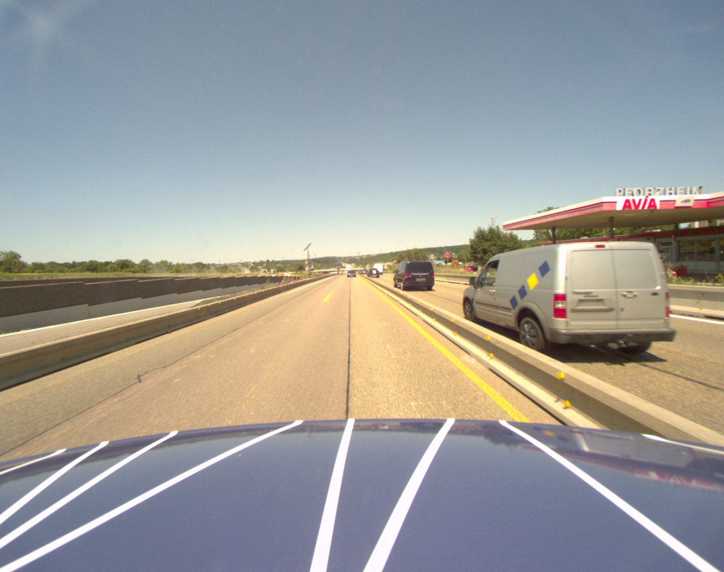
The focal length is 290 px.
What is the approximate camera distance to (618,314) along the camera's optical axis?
3507 millimetres

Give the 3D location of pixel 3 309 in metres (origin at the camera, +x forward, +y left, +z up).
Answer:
(29.57, 37.63, -2.46)

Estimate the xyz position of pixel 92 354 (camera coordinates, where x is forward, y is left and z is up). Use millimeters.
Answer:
(5820, 5457, -1374)

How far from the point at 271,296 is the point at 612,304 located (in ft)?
56.9

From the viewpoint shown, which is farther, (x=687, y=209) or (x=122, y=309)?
(x=122, y=309)

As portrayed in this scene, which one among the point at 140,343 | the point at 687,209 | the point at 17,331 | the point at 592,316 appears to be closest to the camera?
the point at 592,316

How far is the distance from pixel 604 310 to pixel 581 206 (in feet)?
69.5

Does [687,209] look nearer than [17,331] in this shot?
Yes

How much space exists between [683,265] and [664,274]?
0.23 metres

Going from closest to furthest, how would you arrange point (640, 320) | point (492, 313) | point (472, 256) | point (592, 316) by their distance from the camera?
point (640, 320) → point (592, 316) → point (492, 313) → point (472, 256)

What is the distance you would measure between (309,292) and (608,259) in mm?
18765

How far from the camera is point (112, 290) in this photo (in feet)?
142

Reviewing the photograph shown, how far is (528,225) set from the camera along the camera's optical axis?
2624 centimetres

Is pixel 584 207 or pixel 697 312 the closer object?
pixel 697 312

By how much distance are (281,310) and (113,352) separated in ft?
20.7

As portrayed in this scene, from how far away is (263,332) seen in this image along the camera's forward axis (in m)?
7.98

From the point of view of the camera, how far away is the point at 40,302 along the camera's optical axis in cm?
3323

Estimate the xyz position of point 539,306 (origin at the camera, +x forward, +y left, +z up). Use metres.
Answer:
(4.75, -2.76, -0.31)

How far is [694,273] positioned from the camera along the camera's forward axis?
3.51 m

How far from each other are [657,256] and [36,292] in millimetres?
50510

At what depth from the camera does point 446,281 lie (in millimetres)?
27978

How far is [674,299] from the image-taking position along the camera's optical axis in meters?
3.48

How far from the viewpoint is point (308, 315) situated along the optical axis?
34.7 ft
